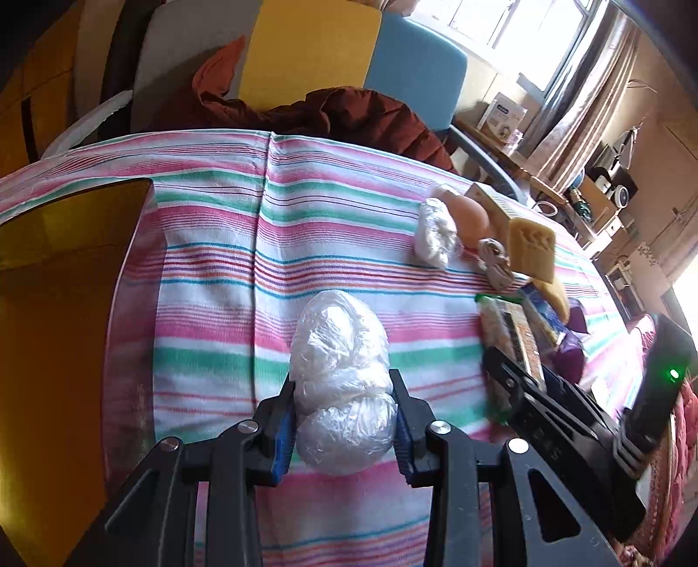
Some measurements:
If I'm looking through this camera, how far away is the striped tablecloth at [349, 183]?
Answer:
0.266 m
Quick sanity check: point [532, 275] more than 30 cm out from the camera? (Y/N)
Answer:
N
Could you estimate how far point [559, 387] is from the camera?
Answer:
0.155 m
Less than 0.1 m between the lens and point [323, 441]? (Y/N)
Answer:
Y
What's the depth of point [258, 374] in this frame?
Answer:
0.132 m
